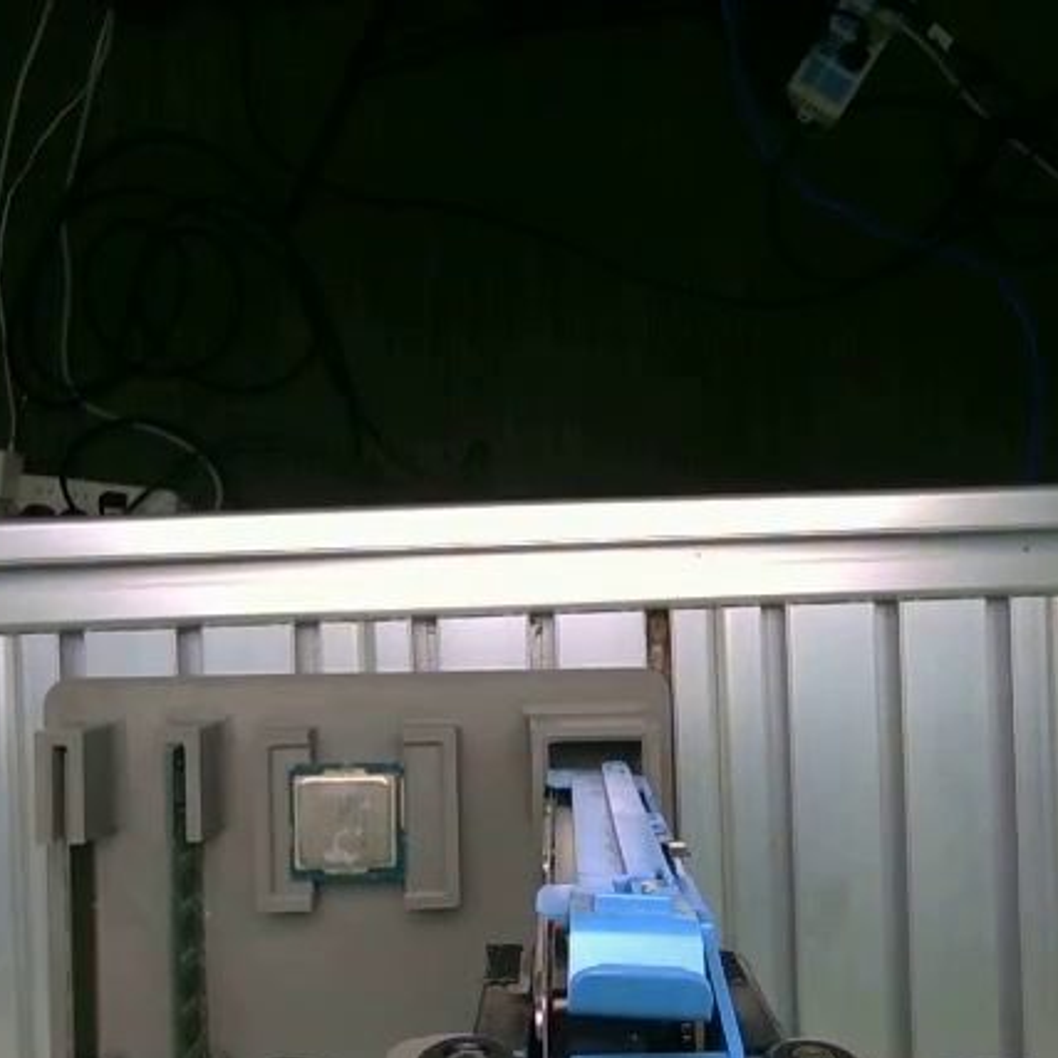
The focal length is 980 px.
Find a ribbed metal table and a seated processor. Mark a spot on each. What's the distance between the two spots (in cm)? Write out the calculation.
Ribbed metal table: pixel (1007, 744), depth ≈ 34.3 cm
Seated processor: pixel (345, 821), depth ≈ 31.3 cm
Gap in the image plane ≈ 22.7 cm
Depth gap = 34.3 − 31.3 = 3.0 cm
Total distance = √(gap in the image plane² + depth gap²) = √(22.7² + 3.0²) = 22.9 cm
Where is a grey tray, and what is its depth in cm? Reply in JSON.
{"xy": [489, 709], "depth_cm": 32.7}
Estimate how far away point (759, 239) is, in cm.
117.5
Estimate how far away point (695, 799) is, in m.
0.34
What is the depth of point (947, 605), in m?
0.34
